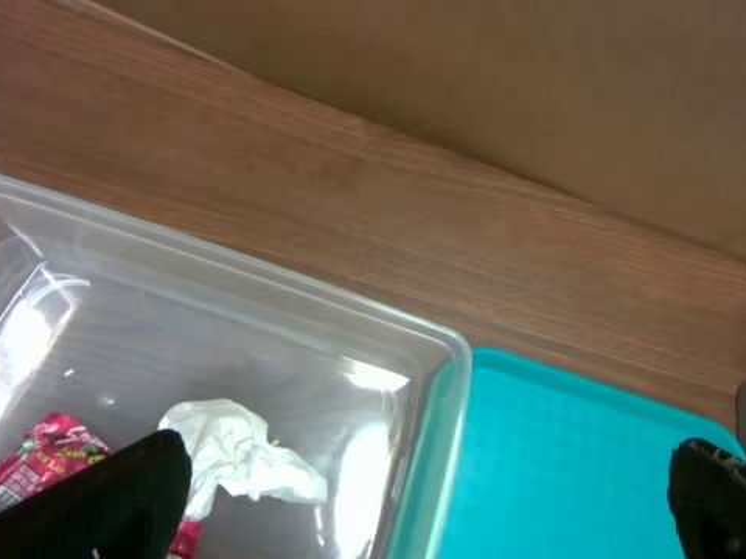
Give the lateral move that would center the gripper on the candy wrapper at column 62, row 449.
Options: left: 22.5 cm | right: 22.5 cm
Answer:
left: 22.5 cm
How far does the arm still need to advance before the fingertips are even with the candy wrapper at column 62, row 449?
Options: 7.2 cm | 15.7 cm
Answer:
15.7 cm
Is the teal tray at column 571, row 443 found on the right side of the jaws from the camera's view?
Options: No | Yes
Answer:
Yes
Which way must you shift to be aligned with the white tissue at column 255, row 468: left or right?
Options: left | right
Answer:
left
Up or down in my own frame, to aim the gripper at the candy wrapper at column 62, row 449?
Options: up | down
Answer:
down
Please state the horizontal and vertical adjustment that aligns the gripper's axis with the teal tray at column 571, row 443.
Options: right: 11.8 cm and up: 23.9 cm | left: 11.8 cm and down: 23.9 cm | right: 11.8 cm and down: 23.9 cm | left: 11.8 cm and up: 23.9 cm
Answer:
right: 11.8 cm and down: 23.9 cm
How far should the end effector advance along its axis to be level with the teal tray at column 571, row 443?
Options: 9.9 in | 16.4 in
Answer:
9.9 in
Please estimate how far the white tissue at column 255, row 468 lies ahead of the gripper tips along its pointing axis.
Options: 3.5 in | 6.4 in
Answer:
6.4 in
